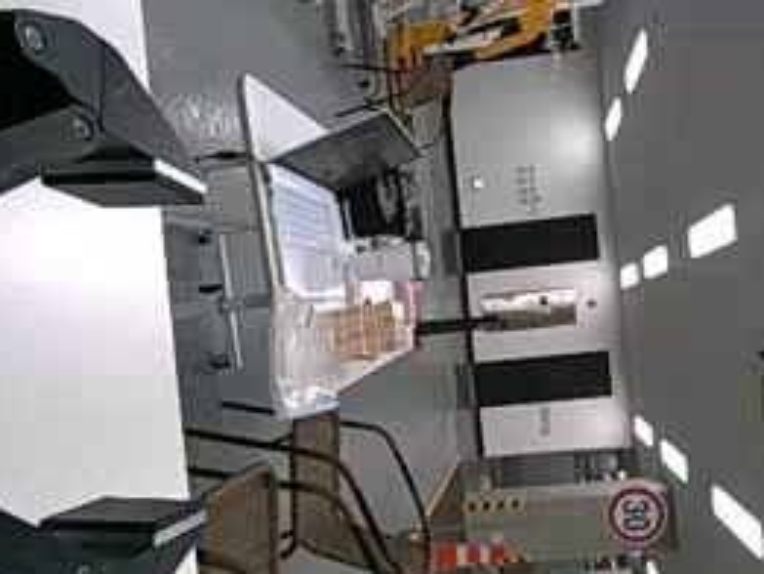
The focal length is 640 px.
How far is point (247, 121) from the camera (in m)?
1.078
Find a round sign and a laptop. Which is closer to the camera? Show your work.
Round sign: at (639, 508), depth ≈ 477.1 cm
Laptop: at (311, 174), depth ≈ 125.8 cm
Depths: 125.8 < 477.1
Closer: laptop
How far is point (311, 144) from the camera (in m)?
1.103
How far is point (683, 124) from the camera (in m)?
5.856
